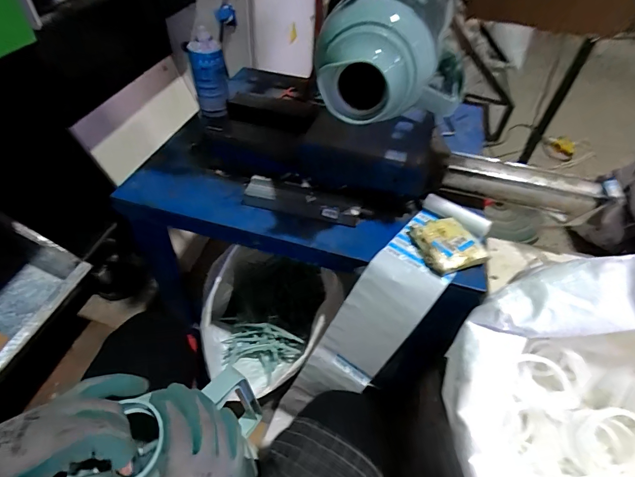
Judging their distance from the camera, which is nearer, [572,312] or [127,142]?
[572,312]

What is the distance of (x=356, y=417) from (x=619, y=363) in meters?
0.625

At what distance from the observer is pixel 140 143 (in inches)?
53.99

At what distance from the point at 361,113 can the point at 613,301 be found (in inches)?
12.93

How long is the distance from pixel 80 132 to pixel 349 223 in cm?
81.6

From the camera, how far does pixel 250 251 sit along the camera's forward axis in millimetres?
1094

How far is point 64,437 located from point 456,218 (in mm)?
602

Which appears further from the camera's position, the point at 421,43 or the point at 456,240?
the point at 456,240

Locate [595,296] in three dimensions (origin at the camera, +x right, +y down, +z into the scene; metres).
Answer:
(0.280, 0.059, 0.387)

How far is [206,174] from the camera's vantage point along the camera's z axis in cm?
71.6

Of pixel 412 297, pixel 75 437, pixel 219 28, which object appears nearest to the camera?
pixel 75 437

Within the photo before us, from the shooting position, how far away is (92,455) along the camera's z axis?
26.5 cm

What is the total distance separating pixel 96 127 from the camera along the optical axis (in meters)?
0.998

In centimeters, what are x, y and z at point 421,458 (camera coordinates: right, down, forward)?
(23.7, 50.2, 84.3)

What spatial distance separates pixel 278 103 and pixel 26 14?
0.448 meters

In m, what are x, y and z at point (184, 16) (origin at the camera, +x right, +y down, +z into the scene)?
(-0.425, -0.708, 1.198)

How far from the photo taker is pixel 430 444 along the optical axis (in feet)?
2.765

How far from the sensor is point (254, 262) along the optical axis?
3.600 feet

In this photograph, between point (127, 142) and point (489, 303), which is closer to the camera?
point (489, 303)

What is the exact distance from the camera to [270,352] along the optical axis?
0.891 metres

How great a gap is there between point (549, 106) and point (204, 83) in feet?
3.979

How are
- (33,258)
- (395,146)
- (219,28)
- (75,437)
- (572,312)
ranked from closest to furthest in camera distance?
(75,437) < (572,312) < (395,146) < (33,258) < (219,28)

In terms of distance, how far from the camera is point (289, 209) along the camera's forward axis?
2.129ft
